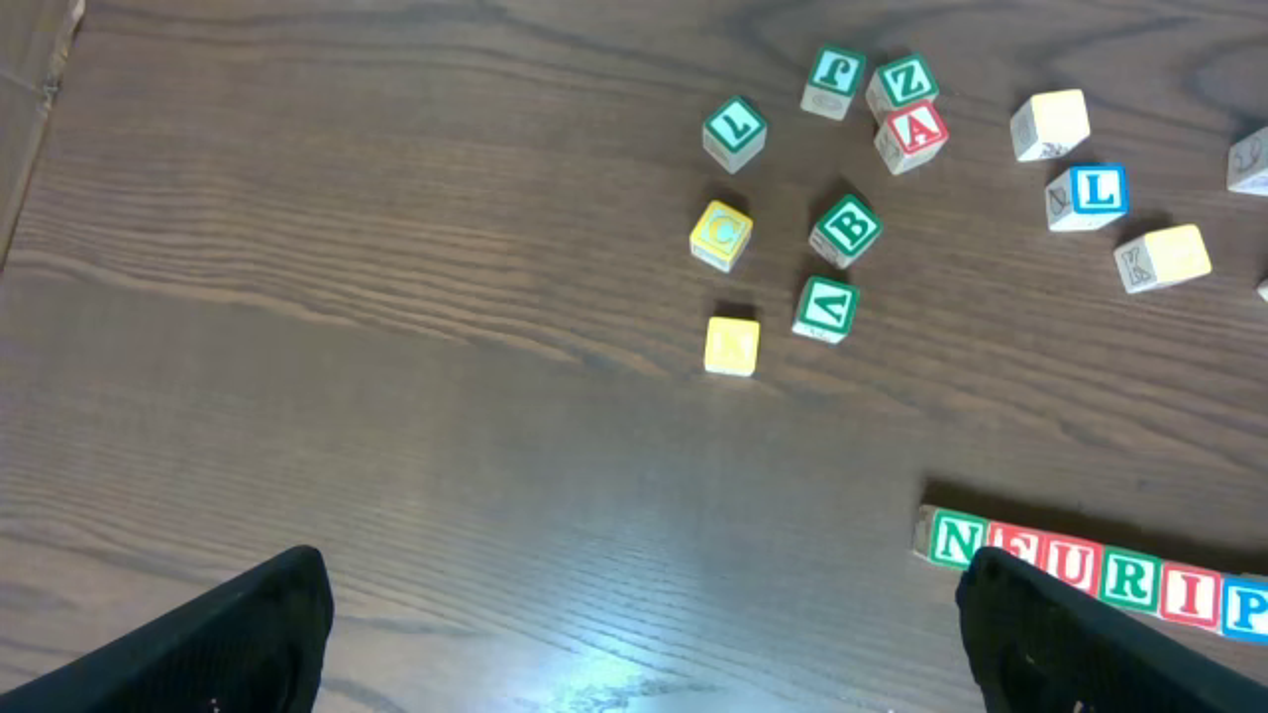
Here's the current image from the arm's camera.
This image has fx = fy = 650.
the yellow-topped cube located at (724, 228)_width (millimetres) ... 32
